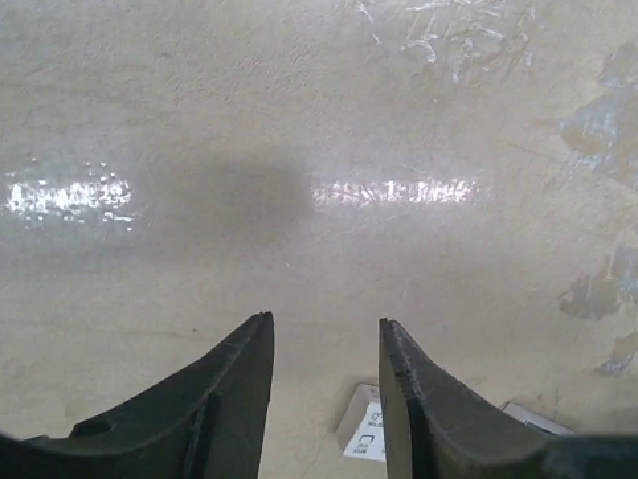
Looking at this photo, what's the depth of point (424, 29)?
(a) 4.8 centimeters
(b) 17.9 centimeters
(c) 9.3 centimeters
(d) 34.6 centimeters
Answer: b
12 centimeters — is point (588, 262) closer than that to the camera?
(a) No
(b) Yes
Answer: a
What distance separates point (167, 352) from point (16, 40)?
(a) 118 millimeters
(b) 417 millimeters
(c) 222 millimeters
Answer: a
